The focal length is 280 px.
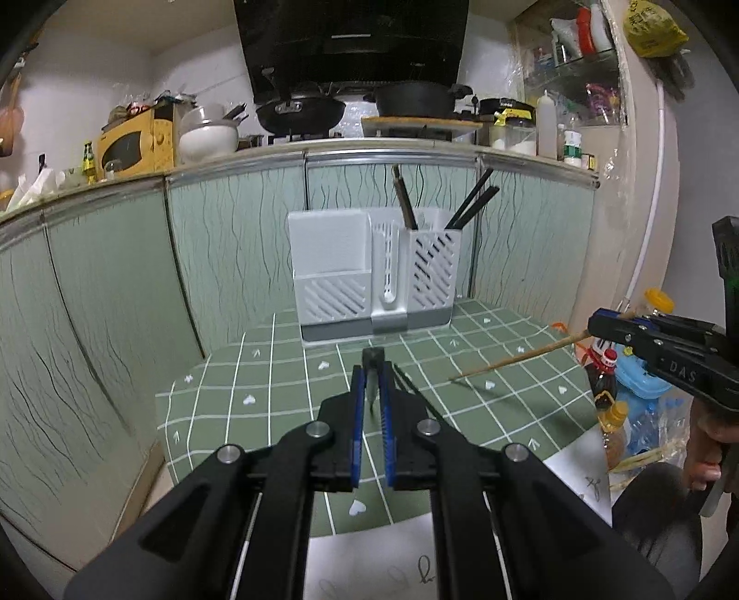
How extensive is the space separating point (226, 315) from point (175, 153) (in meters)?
0.649

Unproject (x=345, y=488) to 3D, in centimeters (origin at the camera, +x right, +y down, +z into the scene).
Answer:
(-0.6, 4.6, 6.1)

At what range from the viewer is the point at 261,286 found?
0.792 metres

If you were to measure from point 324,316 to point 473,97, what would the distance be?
49.49 inches

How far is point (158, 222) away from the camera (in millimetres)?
642

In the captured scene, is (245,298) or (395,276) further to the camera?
(245,298)

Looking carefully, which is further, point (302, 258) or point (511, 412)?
point (302, 258)

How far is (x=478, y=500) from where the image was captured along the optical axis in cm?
4.7

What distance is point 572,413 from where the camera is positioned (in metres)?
0.267

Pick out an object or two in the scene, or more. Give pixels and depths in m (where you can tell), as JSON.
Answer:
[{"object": "green tiled table", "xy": [286, 383], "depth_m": 0.337}, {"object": "white slotted utensil holder", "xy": [374, 277], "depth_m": 0.389}, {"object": "wooden chopstick", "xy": [517, 357]}]

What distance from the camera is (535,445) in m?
0.241

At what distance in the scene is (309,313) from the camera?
14.99 inches

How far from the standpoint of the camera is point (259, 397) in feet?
1.028

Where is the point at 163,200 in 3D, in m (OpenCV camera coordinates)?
(-0.617, -0.316, 0.647)

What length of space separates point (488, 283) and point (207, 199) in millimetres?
843

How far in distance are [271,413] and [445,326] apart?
0.977 feet

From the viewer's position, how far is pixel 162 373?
2.193ft

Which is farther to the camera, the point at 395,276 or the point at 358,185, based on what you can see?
the point at 358,185
